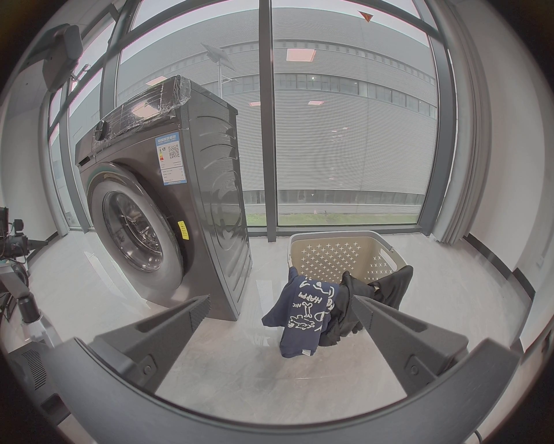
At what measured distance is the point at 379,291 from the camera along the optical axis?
0.350 meters

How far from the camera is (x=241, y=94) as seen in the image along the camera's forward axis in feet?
2.579

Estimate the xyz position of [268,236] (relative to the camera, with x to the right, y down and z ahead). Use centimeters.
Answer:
(-6.6, 11.2, 110.8)

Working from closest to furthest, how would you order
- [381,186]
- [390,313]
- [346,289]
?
[390,313] → [346,289] → [381,186]

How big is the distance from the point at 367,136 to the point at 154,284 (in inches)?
59.39

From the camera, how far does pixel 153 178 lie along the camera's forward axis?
0.288m

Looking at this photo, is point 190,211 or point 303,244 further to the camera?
point 303,244

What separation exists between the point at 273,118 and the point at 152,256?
939 millimetres

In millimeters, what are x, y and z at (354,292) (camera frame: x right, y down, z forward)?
(199, 184, 339)

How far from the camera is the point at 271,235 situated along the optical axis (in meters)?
1.103

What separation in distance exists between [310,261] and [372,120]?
107.2 cm

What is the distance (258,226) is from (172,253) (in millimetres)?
913

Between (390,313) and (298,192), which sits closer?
(390,313)

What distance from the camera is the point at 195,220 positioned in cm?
33.7

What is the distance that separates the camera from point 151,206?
0.277 meters

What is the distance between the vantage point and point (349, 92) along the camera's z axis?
762 millimetres

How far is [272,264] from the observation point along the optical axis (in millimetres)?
914

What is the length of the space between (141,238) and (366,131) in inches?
57.57

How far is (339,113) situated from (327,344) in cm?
126.7

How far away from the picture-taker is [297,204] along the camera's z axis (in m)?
1.161

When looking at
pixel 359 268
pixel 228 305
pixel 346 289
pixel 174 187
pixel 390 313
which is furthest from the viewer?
pixel 359 268

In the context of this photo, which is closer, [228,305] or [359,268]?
[228,305]

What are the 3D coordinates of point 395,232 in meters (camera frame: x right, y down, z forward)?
(1.081, 0.098, 1.147)
